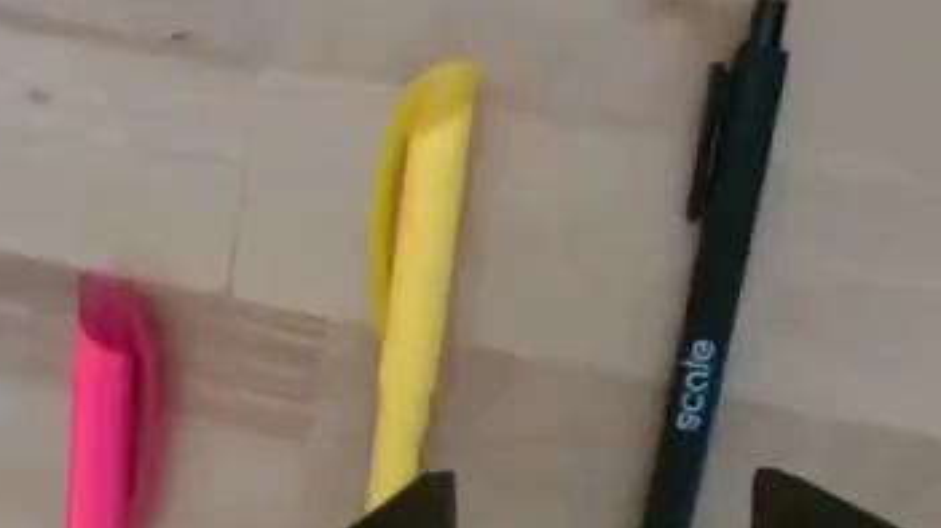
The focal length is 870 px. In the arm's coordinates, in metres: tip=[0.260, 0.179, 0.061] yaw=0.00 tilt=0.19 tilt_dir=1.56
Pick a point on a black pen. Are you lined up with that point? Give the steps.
Black pen: at (690, 379)
Where the gripper would land: (573, 392)
Gap right in the picture ≈ 0.022 m
Gap up in the picture ≈ 0.004 m
Picture right, in the arm's axes = (cos(yaw), sin(yaw)) = (cos(0.00), sin(0.00)) = (1.000, 0.000)
Picture up, in the arm's axes = (-sin(yaw), cos(yaw)) = (0.000, 1.000)
Move = gap right * picture right + gap up * picture up = 0.022 * (1.000, 0.000) + 0.004 * (0.000, 1.000) = (0.022, 0.004) m
New position = tip + move = (0.260, 0.179) + (0.022, 0.004) = (0.282, 0.183) m
Length of the move = sqrt(0.022^2 + 0.004^2) = 0.022 m
Lined up (within 0.02 m)? 0.022 >= 0.02, so no
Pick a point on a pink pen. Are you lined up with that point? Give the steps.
Pink pen: at (108, 459)
Where the gripper would land: (573, 392)
Gap right in the picture ≈ -0.090 m
Gap up in the picture ≈ -0.012 m
Picture right, in the arm's axes = (cos(yaw), sin(yaw)) = (cos(0.00), sin(0.00)) = (1.000, 0.000)
Picture up, in the arm's axes = (-sin(yaw), cos(yaw)) = (0.000, 1.000)
Move = gap right * picture right + gap up * picture up = -0.090 * (1.000, 0.000) + (-0.012) * (0.000, 1.000) = (-0.090, -0.012) m
New position = tip + move = (0.260, 0.179) + (-0.090, -0.012) = (0.170, 0.167) m
Length of the move = sqrt((-0.090)^2 + (-0.012)^2) = 0.091 m
Lined up (within 0.02 m)? 0.091 >= 0.02, so no
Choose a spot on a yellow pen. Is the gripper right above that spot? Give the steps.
Yellow pen: at (414, 272)
Where the gripper would land: (573, 392)
Gap right in the picture ≈ -0.030 m
Gap up in the picture ≈ 0.024 m
Picture right, in the arm's axes = (cos(yaw), sin(yaw)) = (cos(0.00), sin(0.00)) = (1.000, 0.000)
Picture up, in the arm's axes = (-sin(yaw), cos(yaw)) = (0.000, 1.000)
Move = gap right * picture right + gap up * picture up = -0.030 * (1.000, 0.000) + 0.024 * (0.000, 1.000) = (-0.030, 0.024) m
New position = tip + move = (0.260, 0.179) + (-0.030, 0.024) = (0.230, 0.203) m
Length of the move = sqrt((-0.030)^2 + 0.024^2) = 0.038 m
Lined up (within 0.02 m)? 0.038 >= 0.02, so no
